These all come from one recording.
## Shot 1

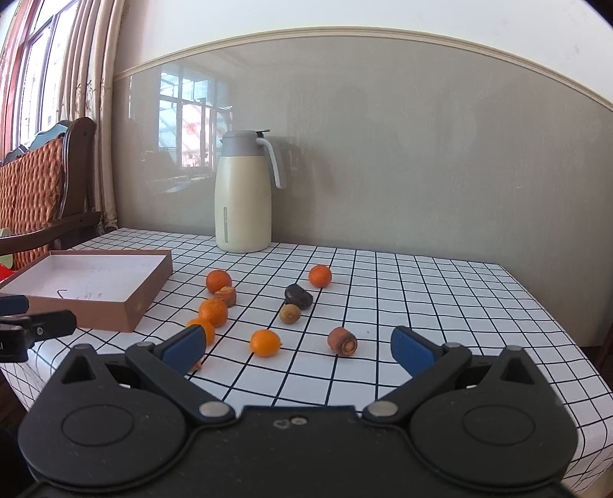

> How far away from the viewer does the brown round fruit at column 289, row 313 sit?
About 36.9 centimeters
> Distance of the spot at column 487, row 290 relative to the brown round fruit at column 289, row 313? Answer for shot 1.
About 39.4 centimeters
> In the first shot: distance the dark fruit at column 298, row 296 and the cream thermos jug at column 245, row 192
About 29.6 centimeters
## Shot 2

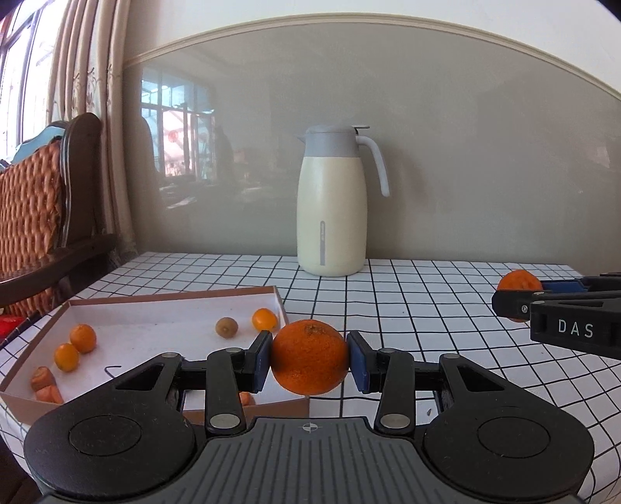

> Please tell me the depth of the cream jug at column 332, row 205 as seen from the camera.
About 48.7 centimeters
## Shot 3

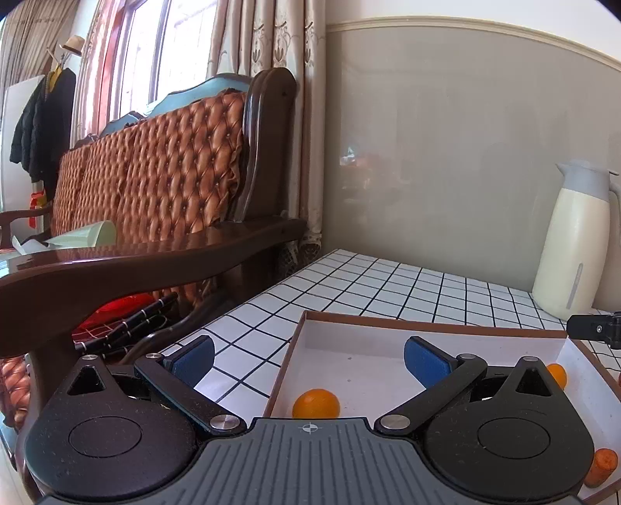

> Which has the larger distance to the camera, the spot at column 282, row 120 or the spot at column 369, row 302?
The spot at column 282, row 120
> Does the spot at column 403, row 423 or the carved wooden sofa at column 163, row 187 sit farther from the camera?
The carved wooden sofa at column 163, row 187
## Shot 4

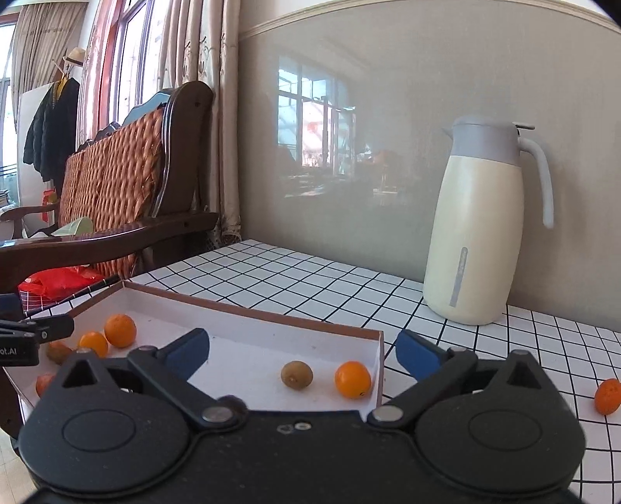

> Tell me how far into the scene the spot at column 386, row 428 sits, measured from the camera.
About 5.3 centimeters
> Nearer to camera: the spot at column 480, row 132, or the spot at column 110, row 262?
The spot at column 480, row 132
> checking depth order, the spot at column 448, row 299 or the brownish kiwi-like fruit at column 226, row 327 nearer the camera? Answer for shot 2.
The brownish kiwi-like fruit at column 226, row 327
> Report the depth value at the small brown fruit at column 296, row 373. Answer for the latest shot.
About 23.6 centimeters
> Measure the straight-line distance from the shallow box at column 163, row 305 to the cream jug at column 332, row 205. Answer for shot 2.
About 31.4 centimeters
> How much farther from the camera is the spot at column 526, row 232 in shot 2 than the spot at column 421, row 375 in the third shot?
46.3 centimeters
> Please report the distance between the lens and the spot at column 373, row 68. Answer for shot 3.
About 52.3 centimeters
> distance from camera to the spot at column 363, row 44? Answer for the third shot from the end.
About 48.9 centimeters
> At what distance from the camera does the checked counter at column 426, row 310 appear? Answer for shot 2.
About 41.1 centimeters
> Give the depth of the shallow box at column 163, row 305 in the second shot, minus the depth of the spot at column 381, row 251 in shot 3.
-27.4 centimeters
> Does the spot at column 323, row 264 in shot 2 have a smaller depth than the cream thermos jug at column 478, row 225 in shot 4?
No
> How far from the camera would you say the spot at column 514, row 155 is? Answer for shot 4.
About 26.9 centimeters
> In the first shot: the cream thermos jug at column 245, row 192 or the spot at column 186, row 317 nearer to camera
The spot at column 186, row 317
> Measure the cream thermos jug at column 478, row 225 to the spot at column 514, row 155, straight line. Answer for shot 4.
About 10.3 centimeters
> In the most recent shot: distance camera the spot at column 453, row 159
About 32.4 centimeters
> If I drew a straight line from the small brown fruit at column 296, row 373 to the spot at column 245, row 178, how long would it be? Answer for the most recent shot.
About 57.4 centimeters
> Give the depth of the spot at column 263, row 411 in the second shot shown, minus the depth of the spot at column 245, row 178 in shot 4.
-50.0 centimeters
